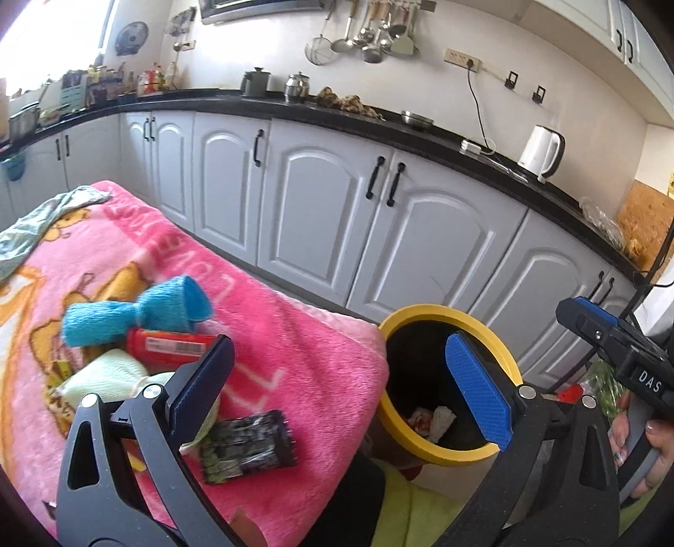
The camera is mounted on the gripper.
<question>Need to know the nearer one: point [186, 417] or point [403, 281].</question>
<answer>point [186, 417]</answer>
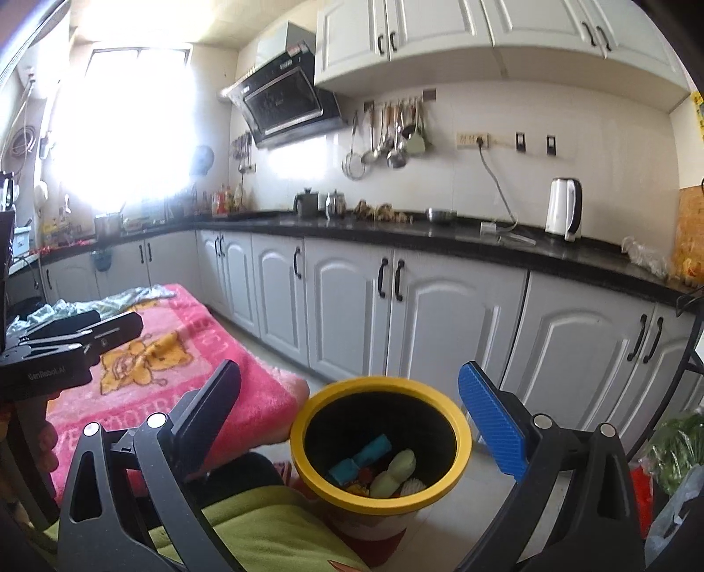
<question>Need to know the nearer one: point [570, 337] or point [423, 126].</question>
<answer>point [570, 337]</answer>
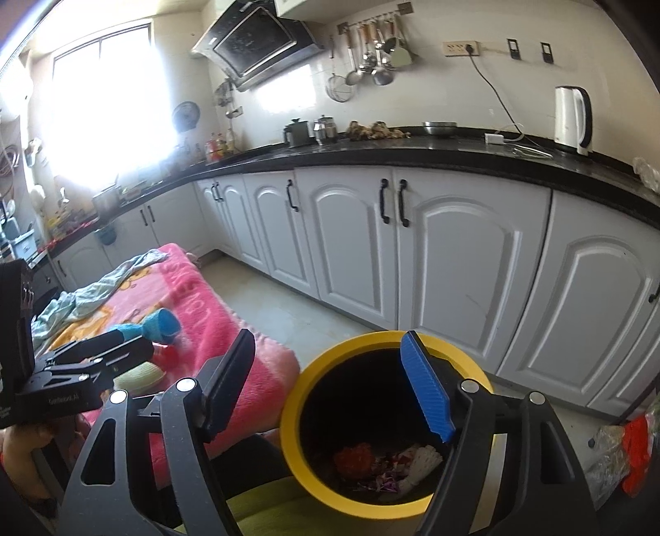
<question>Need to know the nearer one: point [277, 89] or point [263, 205].</question>
<answer>point [263, 205]</answer>
